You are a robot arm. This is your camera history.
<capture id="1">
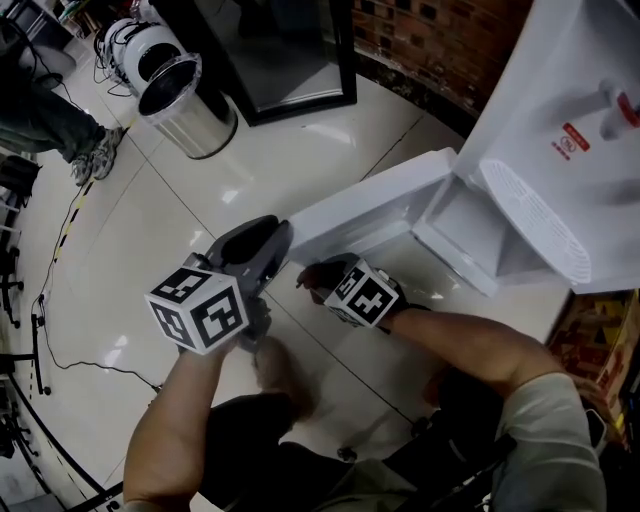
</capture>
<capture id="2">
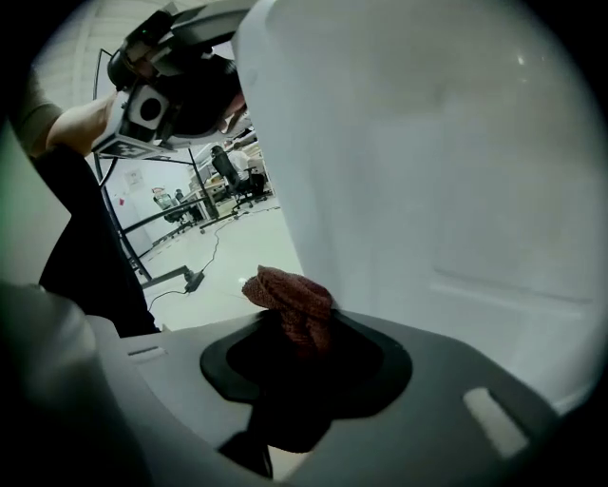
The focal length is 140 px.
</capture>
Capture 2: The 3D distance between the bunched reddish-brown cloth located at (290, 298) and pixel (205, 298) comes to 22.4 inches.
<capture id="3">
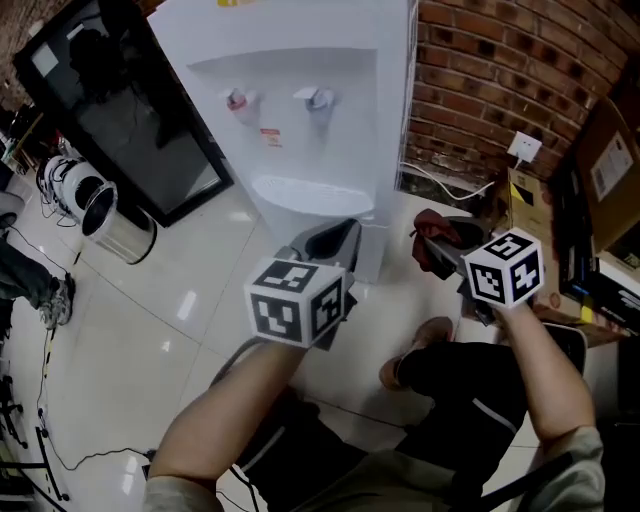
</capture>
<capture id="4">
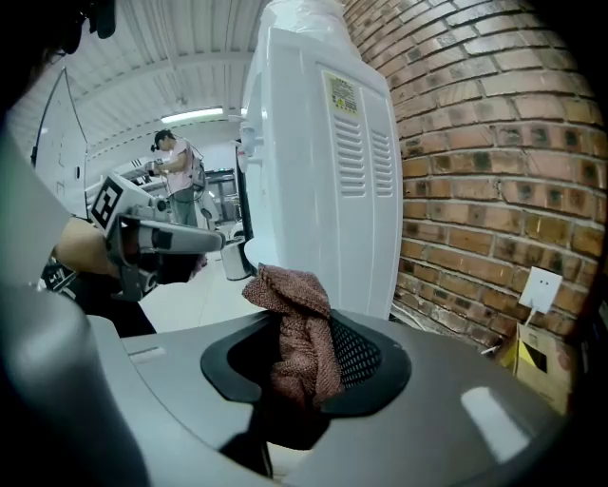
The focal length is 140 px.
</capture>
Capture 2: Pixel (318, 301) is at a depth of 3.6 inches.
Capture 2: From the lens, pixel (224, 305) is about 16.3 inches away.
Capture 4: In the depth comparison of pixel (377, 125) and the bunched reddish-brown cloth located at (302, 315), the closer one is the bunched reddish-brown cloth located at (302, 315).
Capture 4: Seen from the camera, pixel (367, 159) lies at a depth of 7.9 inches.
